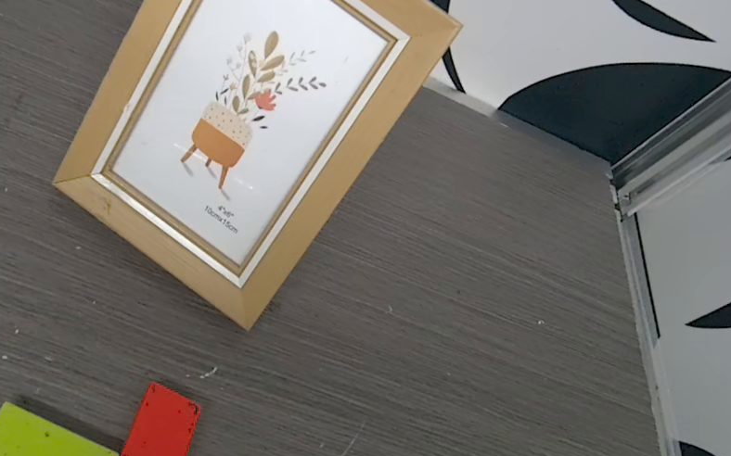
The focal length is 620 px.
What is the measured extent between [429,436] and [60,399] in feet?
0.712

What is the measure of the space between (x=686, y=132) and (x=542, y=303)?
22.5cm

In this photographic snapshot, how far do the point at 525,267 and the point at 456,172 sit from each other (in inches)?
3.44

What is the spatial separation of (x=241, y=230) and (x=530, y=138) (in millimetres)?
351

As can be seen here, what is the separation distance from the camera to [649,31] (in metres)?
0.566

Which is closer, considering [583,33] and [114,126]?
[114,126]

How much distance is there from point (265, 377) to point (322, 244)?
103 mm

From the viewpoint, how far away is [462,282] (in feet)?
1.560

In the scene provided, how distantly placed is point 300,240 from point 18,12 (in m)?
0.262

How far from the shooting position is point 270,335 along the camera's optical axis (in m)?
0.373

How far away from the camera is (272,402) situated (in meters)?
0.353

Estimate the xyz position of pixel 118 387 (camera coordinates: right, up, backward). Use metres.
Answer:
(-0.131, -0.079, -0.311)

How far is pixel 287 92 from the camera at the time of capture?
0.323 metres

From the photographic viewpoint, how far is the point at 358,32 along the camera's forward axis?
311 mm

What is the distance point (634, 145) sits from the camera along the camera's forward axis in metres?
0.649

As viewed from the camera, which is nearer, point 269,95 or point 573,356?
point 269,95

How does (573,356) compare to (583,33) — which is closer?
(573,356)

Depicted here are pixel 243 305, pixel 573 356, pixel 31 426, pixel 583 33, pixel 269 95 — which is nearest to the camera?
pixel 31 426

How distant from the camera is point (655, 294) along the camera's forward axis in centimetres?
61.5

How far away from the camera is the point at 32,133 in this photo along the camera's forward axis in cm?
35.8

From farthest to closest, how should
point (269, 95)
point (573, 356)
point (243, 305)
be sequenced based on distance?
point (573, 356), point (243, 305), point (269, 95)

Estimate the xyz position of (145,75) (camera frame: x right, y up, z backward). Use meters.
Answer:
(-0.120, 0.077, -0.317)

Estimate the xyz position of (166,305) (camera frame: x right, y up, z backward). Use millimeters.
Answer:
(-117, -42, -347)
